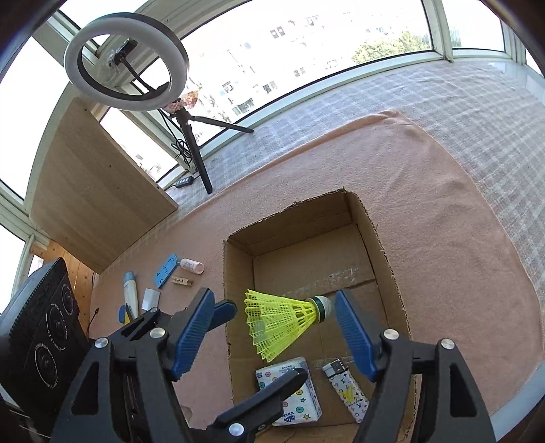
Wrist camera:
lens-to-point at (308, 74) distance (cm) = 42.6
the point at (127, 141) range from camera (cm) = 44.2
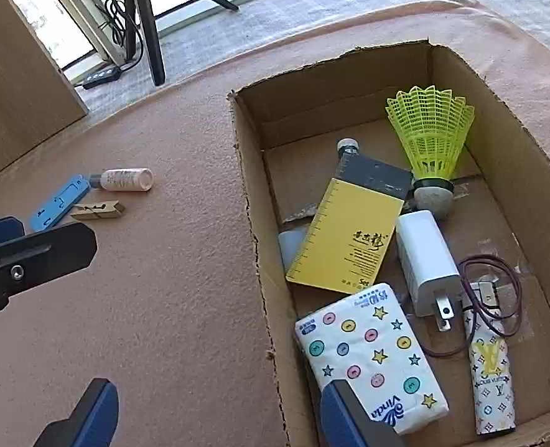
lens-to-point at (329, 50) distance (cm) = 39.1
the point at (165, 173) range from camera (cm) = 34.1
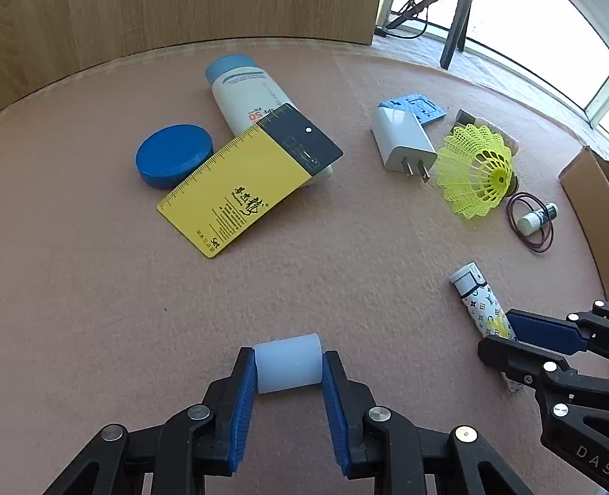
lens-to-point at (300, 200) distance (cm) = 16.9
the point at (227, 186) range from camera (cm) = 15.2
